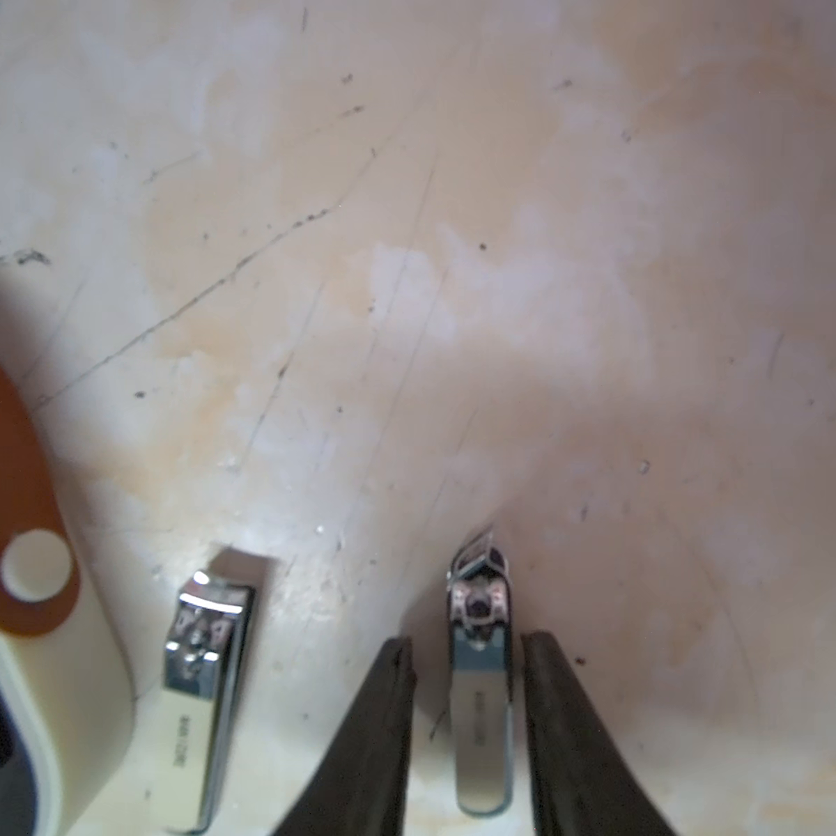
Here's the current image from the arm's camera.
[INFO] left-right and up-down from the gripper's centerline to the loose clipper located at [480, 713]: 4 millimetres right / 3 millimetres down
[INFO] the open case located at [94, 694] horizontal side vs hand: left
